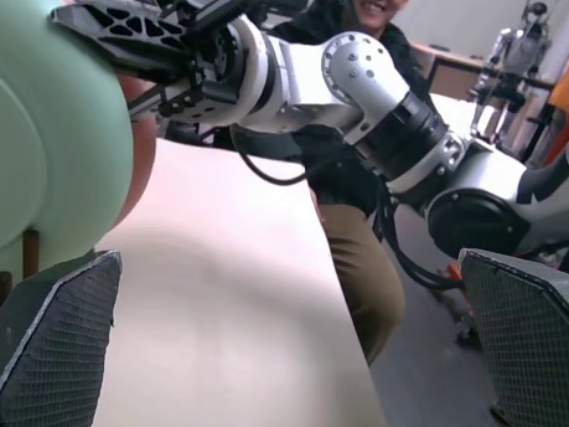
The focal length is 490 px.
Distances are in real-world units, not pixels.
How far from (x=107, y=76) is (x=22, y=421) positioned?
0.672 feet

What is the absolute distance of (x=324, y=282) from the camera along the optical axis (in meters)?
0.46

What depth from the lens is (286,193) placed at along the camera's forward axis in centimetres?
63.4

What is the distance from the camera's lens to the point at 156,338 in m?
0.34

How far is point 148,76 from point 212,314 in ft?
0.63

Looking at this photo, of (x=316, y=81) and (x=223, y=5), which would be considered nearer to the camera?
(x=223, y=5)

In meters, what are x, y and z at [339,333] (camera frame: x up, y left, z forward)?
(-0.098, -0.044, 0.397)

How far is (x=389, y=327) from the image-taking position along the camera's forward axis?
36.61 inches

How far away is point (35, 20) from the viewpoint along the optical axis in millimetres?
205

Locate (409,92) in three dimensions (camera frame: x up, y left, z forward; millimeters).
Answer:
(90, -93, 374)

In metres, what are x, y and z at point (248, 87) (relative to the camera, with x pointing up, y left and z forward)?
(0.079, 0.023, 0.308)

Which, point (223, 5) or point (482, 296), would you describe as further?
point (223, 5)

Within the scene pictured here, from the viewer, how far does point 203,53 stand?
0.919 feet

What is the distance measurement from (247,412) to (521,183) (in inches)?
9.81

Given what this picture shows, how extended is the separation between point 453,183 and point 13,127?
29.5cm

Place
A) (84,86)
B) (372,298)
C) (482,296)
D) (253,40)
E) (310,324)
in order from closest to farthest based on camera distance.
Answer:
(482,296) < (84,86) < (253,40) < (310,324) < (372,298)

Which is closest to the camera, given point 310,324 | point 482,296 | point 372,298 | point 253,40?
point 482,296

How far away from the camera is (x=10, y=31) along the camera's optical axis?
0.656 feet

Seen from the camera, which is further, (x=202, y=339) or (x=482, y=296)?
(x=202, y=339)

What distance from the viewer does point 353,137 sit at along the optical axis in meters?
0.38

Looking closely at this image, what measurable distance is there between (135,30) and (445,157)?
9.28 inches

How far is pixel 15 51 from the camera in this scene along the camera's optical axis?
20.2 cm
